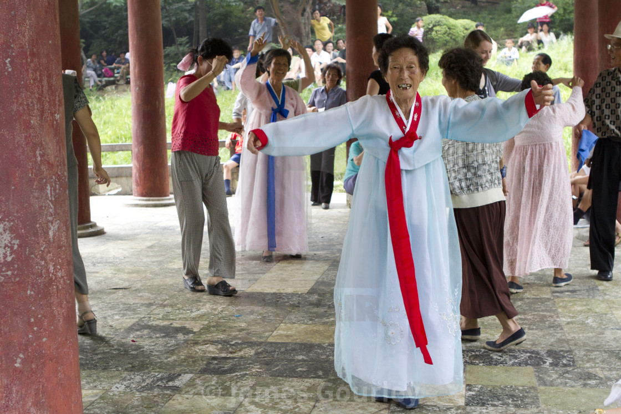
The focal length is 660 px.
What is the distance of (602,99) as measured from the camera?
5199 millimetres

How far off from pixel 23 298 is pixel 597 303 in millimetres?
3853

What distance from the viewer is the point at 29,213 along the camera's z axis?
7.32 feet

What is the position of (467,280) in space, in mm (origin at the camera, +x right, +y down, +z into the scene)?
(869, 409, 3684)

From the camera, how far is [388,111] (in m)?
3.07

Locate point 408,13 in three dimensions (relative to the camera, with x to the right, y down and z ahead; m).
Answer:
(3.44, -6.83, 23.36)

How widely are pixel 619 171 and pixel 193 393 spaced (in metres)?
3.77

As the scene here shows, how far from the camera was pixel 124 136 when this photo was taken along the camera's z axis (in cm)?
1742

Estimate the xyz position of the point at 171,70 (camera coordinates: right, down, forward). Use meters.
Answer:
(-4.61, -4.54, 22.03)

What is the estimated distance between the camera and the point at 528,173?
512 cm

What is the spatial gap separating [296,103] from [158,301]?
90.2 inches

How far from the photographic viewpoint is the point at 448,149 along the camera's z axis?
379 cm

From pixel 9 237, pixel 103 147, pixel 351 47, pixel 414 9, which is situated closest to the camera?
pixel 9 237

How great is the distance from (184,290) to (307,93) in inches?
509

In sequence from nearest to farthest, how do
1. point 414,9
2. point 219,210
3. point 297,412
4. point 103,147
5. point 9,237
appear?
point 9,237, point 297,412, point 219,210, point 103,147, point 414,9

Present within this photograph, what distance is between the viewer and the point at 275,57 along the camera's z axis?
5.91m

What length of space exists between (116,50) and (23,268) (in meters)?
23.0

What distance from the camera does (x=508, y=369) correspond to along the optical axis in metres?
3.46

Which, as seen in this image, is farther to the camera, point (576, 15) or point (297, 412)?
point (576, 15)

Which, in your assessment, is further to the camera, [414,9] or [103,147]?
[414,9]

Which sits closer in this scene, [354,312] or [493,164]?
[354,312]

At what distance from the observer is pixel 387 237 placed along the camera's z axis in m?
3.04

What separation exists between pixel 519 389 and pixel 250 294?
7.90 ft
